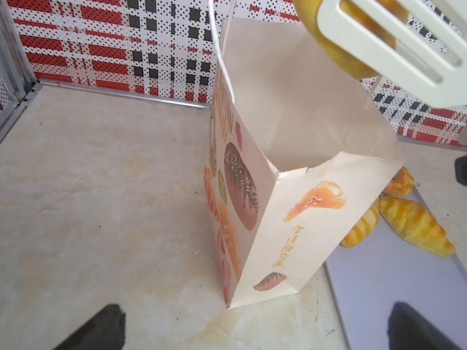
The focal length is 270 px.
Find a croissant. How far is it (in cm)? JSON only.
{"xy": [409, 219], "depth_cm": 48.6}
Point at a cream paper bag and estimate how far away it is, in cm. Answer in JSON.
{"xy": [308, 203], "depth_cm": 21.5}
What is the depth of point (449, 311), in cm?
43.2
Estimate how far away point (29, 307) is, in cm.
31.2
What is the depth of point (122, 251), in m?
0.38
